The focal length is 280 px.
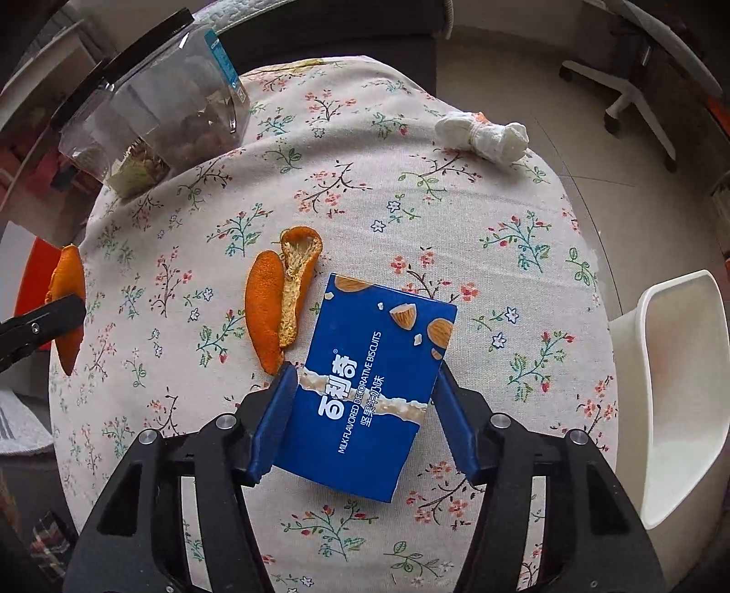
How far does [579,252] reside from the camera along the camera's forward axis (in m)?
0.155

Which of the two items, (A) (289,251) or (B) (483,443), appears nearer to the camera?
(B) (483,443)

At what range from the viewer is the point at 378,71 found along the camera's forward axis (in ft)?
0.774

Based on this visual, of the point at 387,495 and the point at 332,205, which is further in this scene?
the point at 332,205

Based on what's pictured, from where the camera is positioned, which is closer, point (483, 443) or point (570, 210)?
point (483, 443)

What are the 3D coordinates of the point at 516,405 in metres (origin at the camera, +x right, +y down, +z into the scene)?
(0.086, 0.061, 0.136)

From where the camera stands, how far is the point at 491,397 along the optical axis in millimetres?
139

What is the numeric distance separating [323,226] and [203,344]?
11.6 centimetres

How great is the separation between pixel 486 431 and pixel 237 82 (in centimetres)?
33.6

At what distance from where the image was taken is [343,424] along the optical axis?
103mm

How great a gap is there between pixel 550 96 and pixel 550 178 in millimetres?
797

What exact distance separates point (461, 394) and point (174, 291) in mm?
208

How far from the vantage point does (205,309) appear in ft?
0.576

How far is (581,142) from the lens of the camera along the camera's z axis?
0.504 meters

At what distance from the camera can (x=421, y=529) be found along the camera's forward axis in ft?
0.391

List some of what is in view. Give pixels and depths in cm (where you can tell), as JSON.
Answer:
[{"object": "blue biscuit box", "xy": [365, 387], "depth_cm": 10.6}, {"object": "crumpled white tissue wad", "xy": [483, 132], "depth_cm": 16.3}, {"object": "white bin", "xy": [680, 387]}]

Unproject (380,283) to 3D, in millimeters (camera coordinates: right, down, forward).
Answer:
(9, -9, 167)

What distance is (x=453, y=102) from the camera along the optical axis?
0.575 m
